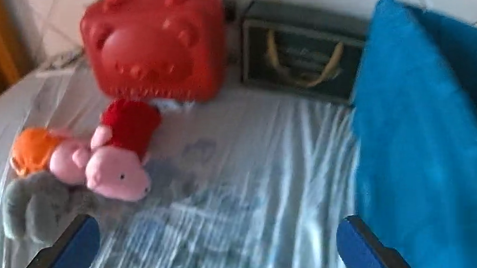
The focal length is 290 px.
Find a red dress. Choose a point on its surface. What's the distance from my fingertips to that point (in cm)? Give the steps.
Where the fingertips would meet: at (221, 211), depth ≈ 12.9 cm
Red dress: at (131, 127), depth ≈ 47.2 cm
Ahead = object depth - fingertip depth = 47.2 - 12.9 = 34.3 cm
Right of the fingertips ≈ -14.9 cm
Down from the fingertips ≈ -4.4 cm
Distance = sqrt(ahead^2 + right^2 + down^2) = sqrt(34.3^2 + (-14.9)^2 + (-4.4)^2) = 37.7 cm
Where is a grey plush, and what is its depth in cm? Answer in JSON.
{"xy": [47, 207], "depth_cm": 39.5}
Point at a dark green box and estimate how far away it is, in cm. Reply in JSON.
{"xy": [299, 57], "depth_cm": 54.7}
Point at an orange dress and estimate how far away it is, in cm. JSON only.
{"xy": [33, 151], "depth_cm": 44.4}
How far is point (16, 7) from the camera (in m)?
0.702
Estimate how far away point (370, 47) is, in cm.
36.6
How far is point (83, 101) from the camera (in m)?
0.645
